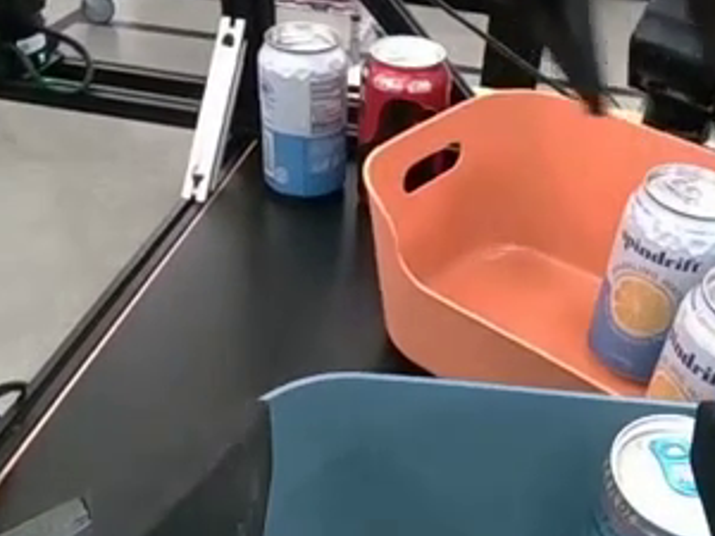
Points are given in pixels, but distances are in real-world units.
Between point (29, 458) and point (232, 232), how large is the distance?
229 mm

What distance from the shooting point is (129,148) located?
92.19 inches

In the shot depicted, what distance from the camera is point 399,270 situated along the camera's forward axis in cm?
42.3

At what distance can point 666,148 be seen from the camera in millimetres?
466

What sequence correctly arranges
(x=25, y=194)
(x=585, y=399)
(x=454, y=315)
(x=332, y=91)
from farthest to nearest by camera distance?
(x=25, y=194), (x=332, y=91), (x=454, y=315), (x=585, y=399)

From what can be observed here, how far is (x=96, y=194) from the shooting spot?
2.131 metres

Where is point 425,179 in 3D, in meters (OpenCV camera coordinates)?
(0.044, -0.056, 0.501)

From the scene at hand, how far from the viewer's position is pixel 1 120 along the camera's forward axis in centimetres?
245.0

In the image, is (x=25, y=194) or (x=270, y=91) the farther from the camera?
(x=25, y=194)

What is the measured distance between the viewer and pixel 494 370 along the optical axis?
0.408 meters

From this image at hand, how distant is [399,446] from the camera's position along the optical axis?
1.035 ft

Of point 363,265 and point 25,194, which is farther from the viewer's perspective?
point 25,194

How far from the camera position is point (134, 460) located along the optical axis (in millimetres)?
418

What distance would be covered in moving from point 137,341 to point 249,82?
0.272 m

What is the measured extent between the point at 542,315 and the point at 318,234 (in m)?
0.182

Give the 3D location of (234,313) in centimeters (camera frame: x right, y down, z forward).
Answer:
(-8.0, 3.0, 51.6)

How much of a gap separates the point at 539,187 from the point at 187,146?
194.1 cm

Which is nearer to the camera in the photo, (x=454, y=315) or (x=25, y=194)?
(x=454, y=315)

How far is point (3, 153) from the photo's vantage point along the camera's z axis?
229.0cm

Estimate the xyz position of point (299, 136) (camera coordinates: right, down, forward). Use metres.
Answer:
(-0.043, -0.099, 0.596)

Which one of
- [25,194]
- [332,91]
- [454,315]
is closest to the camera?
[454,315]

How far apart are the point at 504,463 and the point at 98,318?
1.000 ft

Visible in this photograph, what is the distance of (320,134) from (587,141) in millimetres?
204
